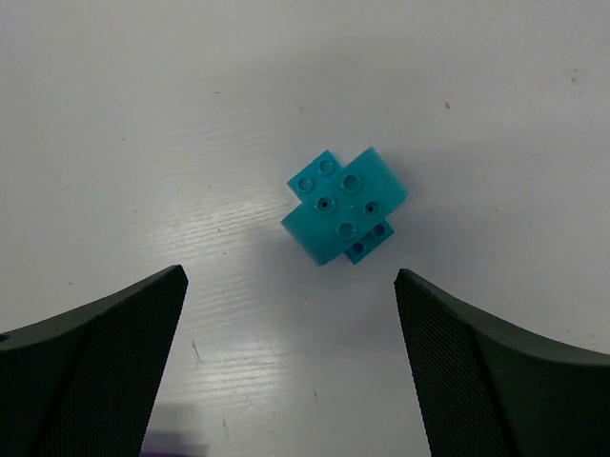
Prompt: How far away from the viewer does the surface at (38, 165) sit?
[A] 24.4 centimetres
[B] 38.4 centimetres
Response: A

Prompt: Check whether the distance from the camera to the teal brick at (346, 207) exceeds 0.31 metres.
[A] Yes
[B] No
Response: B

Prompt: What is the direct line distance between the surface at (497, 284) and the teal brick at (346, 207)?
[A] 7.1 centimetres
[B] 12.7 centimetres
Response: B

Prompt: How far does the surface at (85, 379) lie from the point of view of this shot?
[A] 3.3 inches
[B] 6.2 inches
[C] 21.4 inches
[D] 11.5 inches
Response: A

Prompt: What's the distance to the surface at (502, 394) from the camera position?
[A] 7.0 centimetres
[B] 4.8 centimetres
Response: A

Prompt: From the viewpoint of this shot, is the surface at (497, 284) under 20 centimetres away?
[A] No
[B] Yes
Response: A

